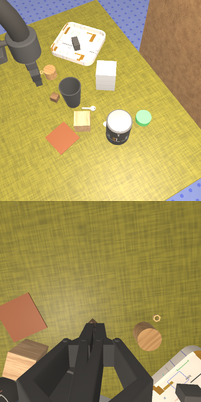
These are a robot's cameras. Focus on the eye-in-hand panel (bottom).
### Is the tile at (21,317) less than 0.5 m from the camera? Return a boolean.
true

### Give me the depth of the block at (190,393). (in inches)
9.6 in

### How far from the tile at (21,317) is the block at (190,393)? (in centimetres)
36.7 cm

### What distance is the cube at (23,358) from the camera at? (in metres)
0.218 m

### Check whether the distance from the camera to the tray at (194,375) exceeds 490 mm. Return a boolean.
false

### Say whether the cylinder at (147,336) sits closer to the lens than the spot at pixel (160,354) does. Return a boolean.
true

